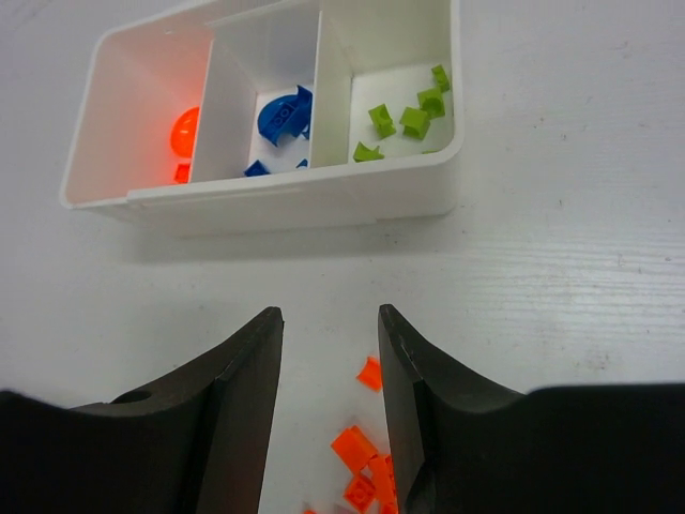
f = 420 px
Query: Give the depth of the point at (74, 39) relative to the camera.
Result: 491 millimeters
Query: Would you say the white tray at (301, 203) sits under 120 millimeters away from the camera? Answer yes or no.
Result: no
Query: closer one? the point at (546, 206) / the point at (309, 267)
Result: the point at (546, 206)
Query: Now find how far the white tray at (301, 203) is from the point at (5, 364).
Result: 352 millimeters
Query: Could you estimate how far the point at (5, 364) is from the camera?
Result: 396 millimeters
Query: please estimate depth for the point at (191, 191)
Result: 239 millimeters
